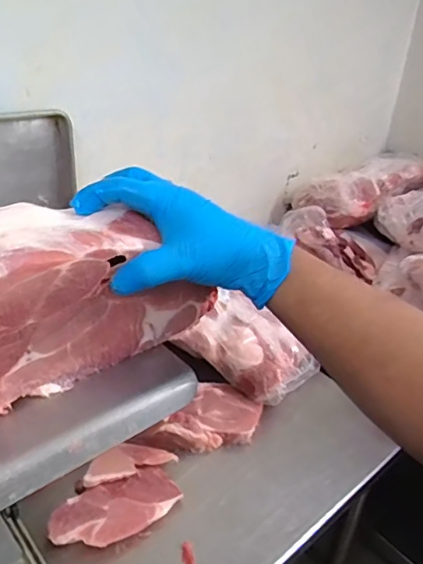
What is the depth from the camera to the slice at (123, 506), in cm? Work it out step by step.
Edges: (48, 539), (177, 485)
Actual span parallel to the image plane: about 19.0 cm
Apparent span = sqrt((177 - 48)^2 + (539 - 485)^2) = 140 px
Focal length: about 530 px
Distance = focal length * actual span / apparent span = 530 * 19.0 / 140 = 71.9 cm
